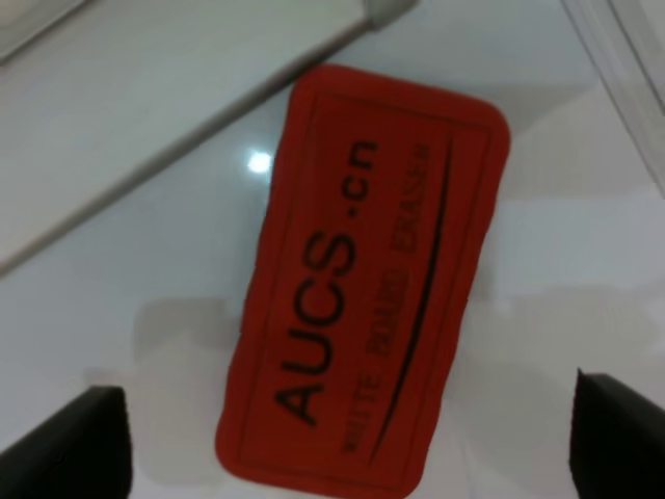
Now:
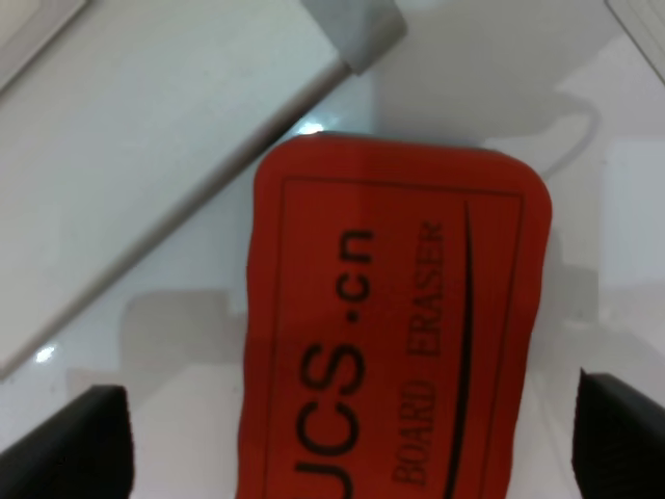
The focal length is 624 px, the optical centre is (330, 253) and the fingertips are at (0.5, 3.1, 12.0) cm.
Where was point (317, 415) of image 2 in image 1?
[312, 290]
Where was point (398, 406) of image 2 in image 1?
[377, 290]
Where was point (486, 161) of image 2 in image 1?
[467, 98]
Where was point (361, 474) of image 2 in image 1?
[340, 343]
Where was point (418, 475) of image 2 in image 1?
[385, 348]
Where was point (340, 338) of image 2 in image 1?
[339, 228]
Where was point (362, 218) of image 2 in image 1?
[371, 133]
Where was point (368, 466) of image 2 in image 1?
[347, 337]
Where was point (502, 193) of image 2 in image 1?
[474, 125]
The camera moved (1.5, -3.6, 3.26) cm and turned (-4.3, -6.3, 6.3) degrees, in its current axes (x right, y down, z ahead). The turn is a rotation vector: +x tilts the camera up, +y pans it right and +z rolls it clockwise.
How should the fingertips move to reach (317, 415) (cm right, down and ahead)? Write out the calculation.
Match in image 1: (312, 290)
Lens distortion: small
Without the rotation = (312, 290) rotated by (4.3, 6.3, -6.3) degrees = (382, 241)
Parallax in y = 241 − 415 = -174 px
Pixels from centre = 241 − 253 = -12 px
Depth = (focal length × move down − pixels from centre × move ahead) / parallax = (624 × (-3.6) − (-12) × 3.26) / (-174) = (-2246.4 − (-39.12)) / (-174) = -2207.28 / (-174) = 12.7 cm
Right of the camera = (x − centre x) × depth / focal length = (317 − 330) × 12.7 / 624 = -0.3 cm
Down from the camera = (y − centre y) × depth / focal length = (415 − 253) × 12.7 / 624 = 3.3 cm
From the fingertips = (right, down, depth) − fingertips = (-0.3, 3.3, 12.7) − (0.5, 3.1, 12.0) = (-0.8, 0.2, 0.7) cm
Between the fingers? maybe
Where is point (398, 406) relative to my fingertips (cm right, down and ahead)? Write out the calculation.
Match in image 1: (377, 290)
Lens distortion: small
Without the rotation = (377, 290) rotated by (4.3, 6.3, -6.3) degrees = (448, 234)
Parallax in y = 234 − 406 = -172 px
Pixels from centre = 234 − 253 = -19 px
Depth = (focal length × move down − pixels from centre × move ahead) / parallax = (624 × (-3.6) − (-19) × 3.26) / (-172) = (-2246.4 − (-61.94)) / (-172) = -2184.46 / (-172) = 12.7 cm
Right of the camera = (x − centre x) × depth / focal length = (398 − 330) × 12.7 / 624 = 1.4 cm
Down from the camera = (y − centre y) × depth / focal length = (406 − 253) × 12.7 / 624 = 3.1 cm
From the fingertips = (right, down, depth) − fingertips = (1.4, 3.1, 12.7) − (0.5, 3.1, 12.0) = (0.9, 0.0, 0.7) cm
Between the fingers? maybe
